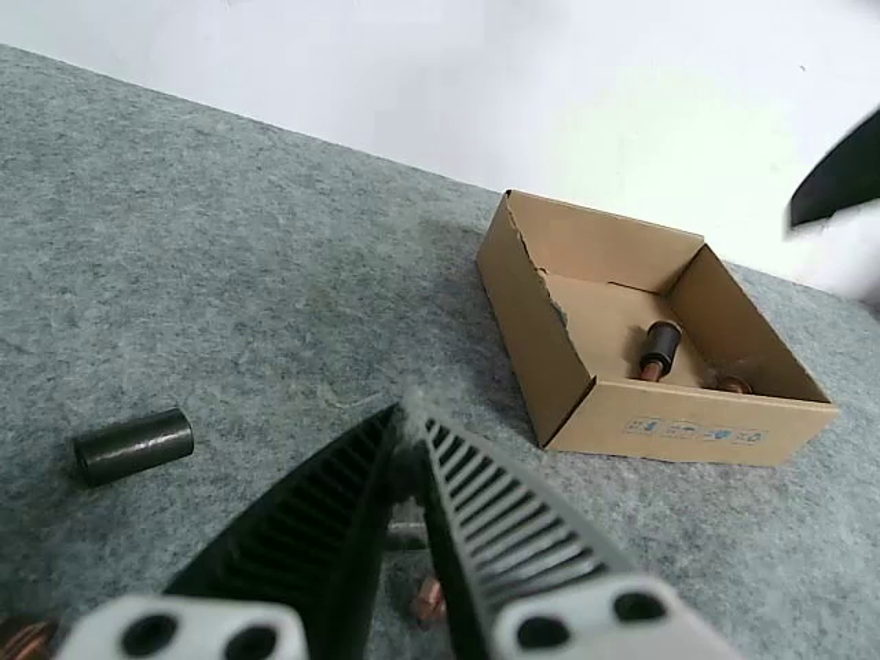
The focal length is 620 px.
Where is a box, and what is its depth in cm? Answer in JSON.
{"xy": [578, 398], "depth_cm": 26.7}
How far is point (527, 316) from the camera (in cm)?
31.7
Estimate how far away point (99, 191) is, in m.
0.313
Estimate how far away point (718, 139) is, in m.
0.474
